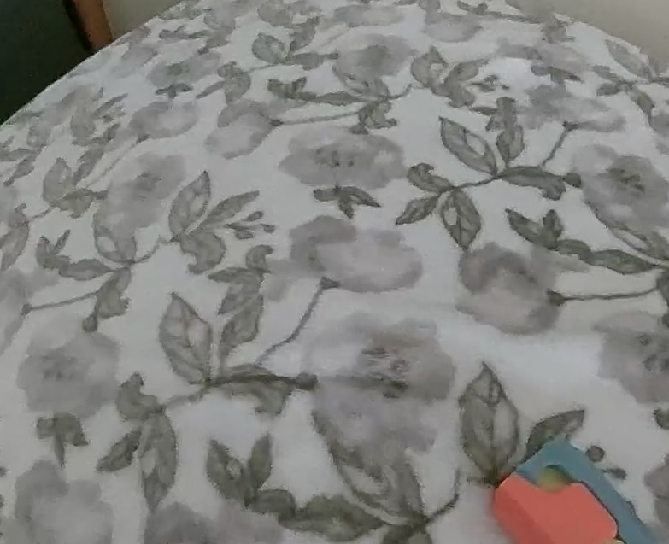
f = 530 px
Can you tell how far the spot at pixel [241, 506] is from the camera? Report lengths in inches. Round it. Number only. 8
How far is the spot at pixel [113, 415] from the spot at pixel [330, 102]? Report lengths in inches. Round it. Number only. 9
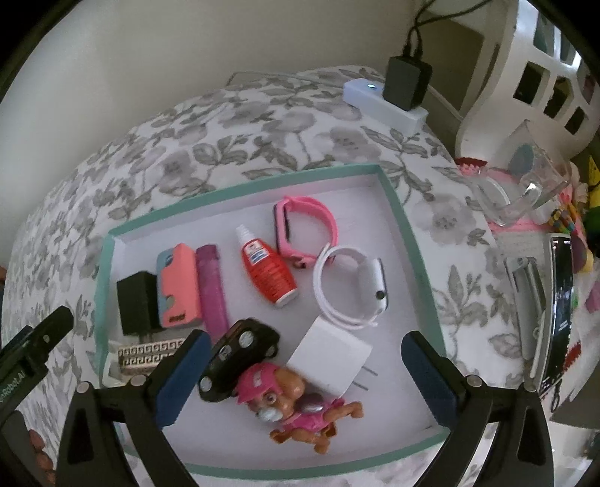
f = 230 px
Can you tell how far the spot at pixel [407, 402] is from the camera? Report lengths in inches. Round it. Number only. 5
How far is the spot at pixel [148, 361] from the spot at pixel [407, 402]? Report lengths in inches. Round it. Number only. 8
